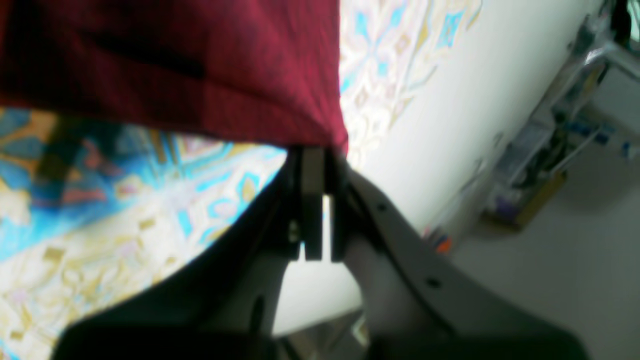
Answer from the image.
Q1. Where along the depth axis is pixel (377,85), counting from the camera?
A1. approximately 192 mm

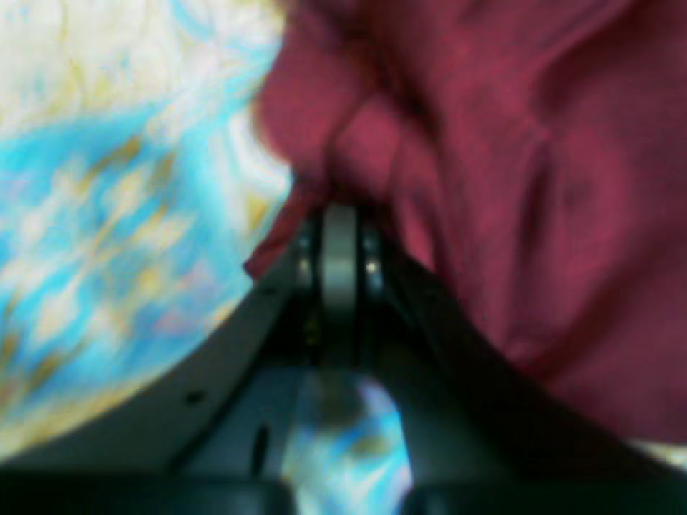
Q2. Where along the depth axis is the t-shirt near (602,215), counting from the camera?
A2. approximately 125 mm

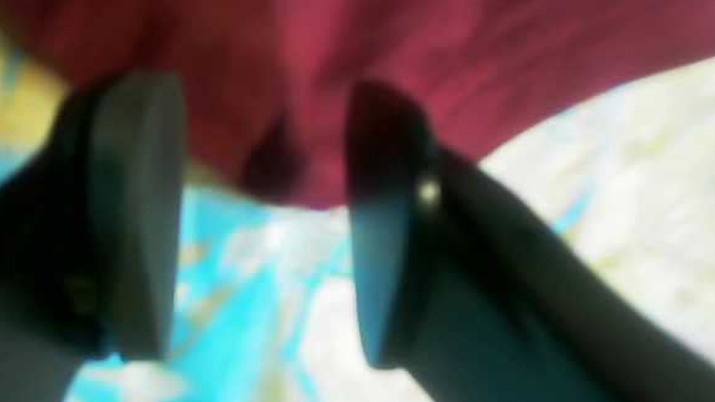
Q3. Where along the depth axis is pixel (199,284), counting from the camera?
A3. approximately 150 mm

